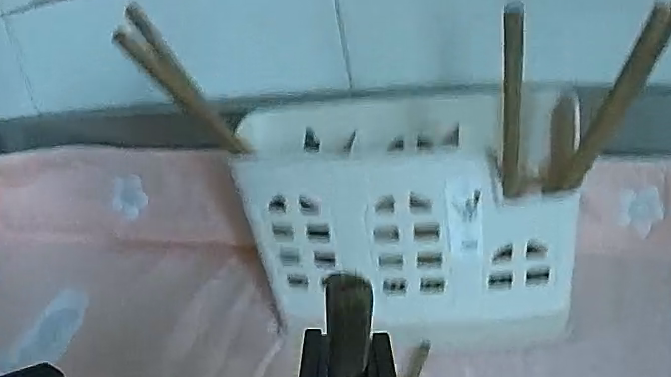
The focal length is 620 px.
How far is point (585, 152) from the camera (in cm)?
28.1
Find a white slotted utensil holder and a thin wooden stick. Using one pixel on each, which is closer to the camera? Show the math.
White slotted utensil holder: at (386, 190), depth: about 31.8 cm
Thin wooden stick: at (664, 20), depth: about 20.7 cm
Depths: 20.7 < 31.8
Answer: thin wooden stick
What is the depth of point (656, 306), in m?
0.366
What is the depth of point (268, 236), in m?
0.360
